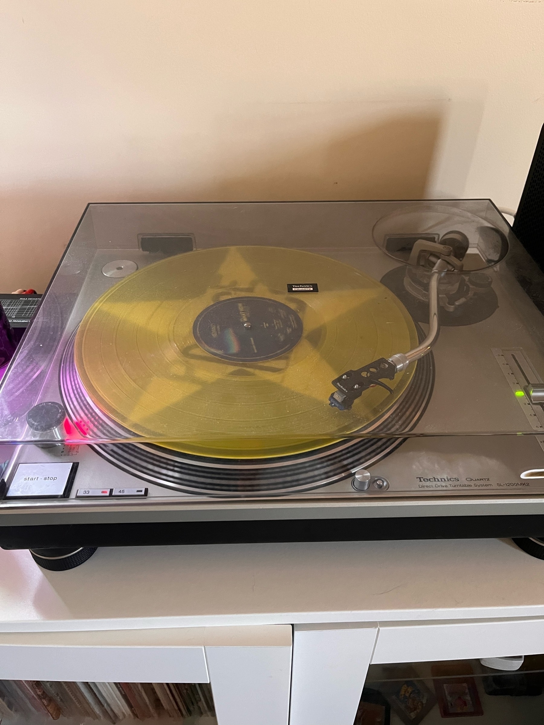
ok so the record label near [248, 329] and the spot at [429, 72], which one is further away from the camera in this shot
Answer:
spot at [429, 72]
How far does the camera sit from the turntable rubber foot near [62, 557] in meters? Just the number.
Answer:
0.648
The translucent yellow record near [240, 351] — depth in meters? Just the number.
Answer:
0.692
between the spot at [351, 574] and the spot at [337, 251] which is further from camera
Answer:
spot at [337, 251]
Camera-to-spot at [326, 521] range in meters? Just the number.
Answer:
0.627
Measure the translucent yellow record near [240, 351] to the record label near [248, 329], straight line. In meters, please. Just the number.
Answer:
0.032
